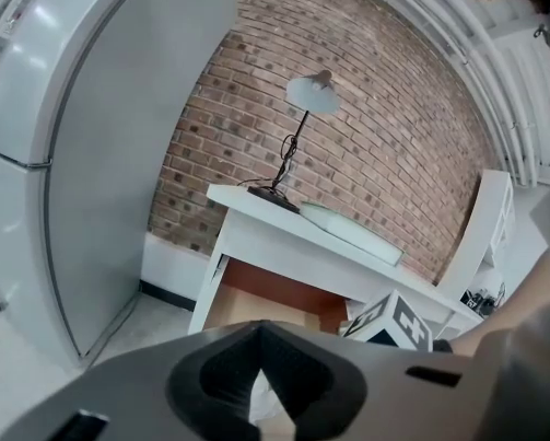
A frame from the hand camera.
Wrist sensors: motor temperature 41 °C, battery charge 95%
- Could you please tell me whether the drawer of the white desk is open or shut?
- Open
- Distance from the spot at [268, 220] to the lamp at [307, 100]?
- 39.5 cm
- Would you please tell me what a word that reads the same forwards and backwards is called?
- A palindrome
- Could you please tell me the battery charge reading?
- 95%
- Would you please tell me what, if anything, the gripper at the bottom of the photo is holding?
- The gripper doesn't appear to be holding anything.
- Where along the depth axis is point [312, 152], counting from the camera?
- 74.5 cm
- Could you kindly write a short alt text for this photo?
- A wide-angle view from a gripper facing a white desk and a lamp in front of a brick wall.
